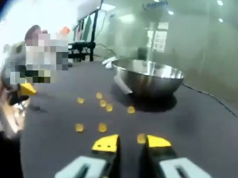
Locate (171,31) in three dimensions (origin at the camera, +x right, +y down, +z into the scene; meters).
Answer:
(0.323, -0.378, 0.481)

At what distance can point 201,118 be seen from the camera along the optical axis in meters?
0.18

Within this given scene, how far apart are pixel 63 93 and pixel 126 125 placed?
208 mm

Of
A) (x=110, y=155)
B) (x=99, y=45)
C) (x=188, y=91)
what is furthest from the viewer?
(x=99, y=45)

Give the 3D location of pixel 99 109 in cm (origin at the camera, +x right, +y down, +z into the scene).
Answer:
(-4.5, 4.5, 21.2)

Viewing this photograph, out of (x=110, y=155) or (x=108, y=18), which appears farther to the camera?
(x=108, y=18)

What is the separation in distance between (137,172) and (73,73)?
0.47 meters

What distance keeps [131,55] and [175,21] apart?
496 mm

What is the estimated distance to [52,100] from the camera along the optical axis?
21.9 centimetres

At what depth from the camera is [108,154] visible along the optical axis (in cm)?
6.7

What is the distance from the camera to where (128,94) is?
286 millimetres

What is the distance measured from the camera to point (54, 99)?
0.23 m

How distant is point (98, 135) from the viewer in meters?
0.15

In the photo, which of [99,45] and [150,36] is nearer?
[150,36]

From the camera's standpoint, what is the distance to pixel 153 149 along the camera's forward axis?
0.07 meters

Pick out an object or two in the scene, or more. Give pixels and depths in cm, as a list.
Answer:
- bench [202,132]: 14.0 cm

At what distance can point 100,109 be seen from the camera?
8.30 inches

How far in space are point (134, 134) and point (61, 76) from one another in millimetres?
406
